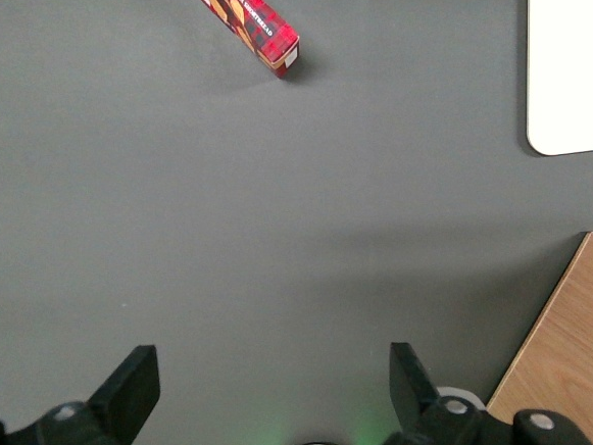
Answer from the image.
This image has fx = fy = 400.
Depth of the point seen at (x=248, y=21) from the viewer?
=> 42.7 cm
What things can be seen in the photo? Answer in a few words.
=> Patterned package, white panel, wooden board, black gripper fingers, grey surface
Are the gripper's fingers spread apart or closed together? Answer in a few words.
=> Spread apart
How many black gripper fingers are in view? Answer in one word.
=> Two
